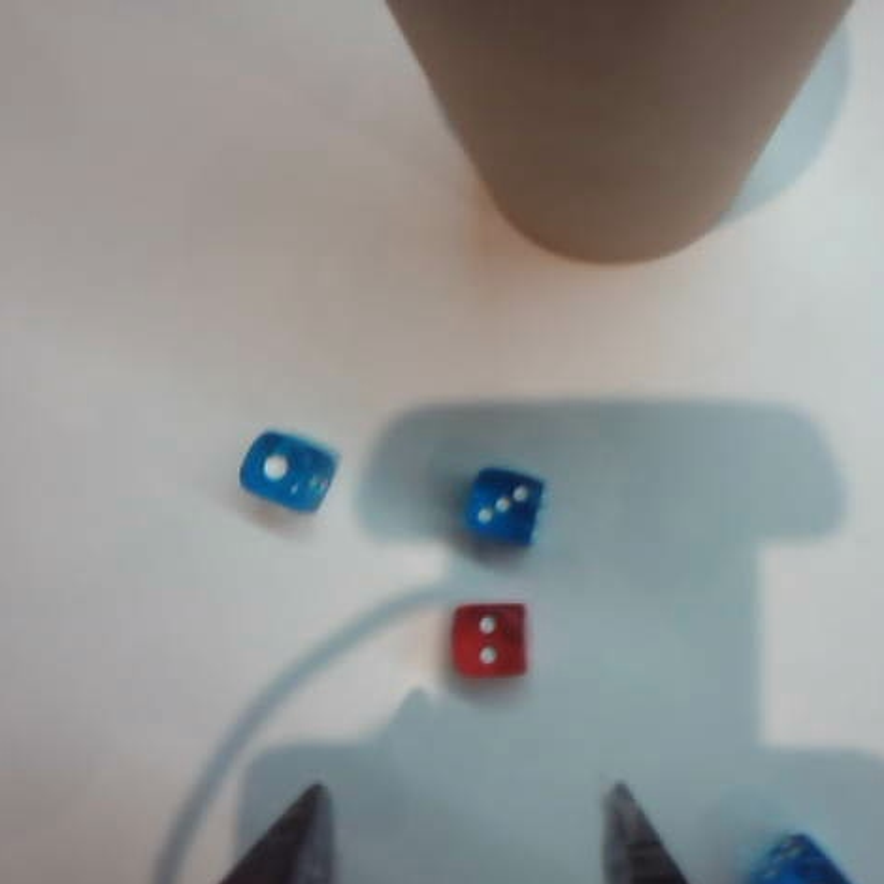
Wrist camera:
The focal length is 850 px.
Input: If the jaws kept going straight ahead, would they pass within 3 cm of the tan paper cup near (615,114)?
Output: no
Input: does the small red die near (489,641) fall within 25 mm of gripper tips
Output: no
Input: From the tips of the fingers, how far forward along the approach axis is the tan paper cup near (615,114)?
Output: The tan paper cup near (615,114) is 4.8 cm ahead.
